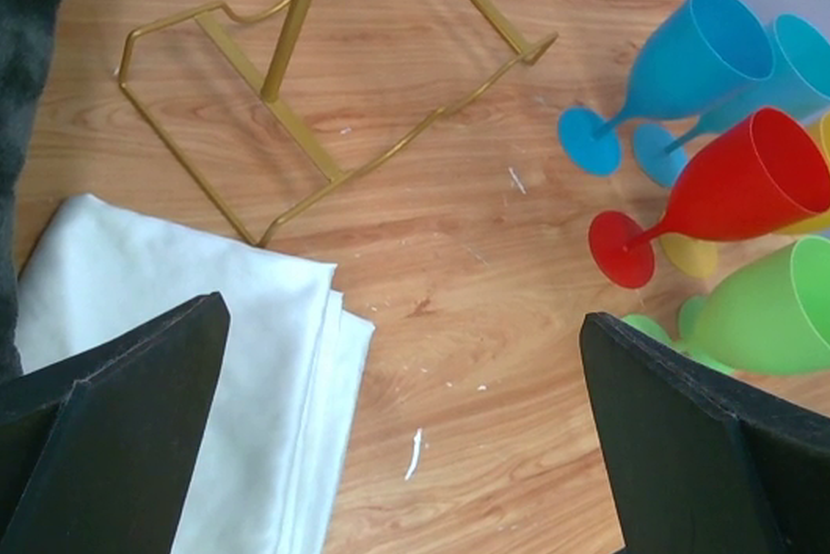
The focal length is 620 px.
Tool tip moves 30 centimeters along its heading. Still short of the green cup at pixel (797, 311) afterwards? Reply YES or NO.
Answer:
NO
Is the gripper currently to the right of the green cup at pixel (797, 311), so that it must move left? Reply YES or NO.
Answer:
NO
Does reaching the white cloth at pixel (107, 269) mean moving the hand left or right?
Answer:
left
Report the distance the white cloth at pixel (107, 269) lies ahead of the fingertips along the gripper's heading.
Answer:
12.9 centimeters
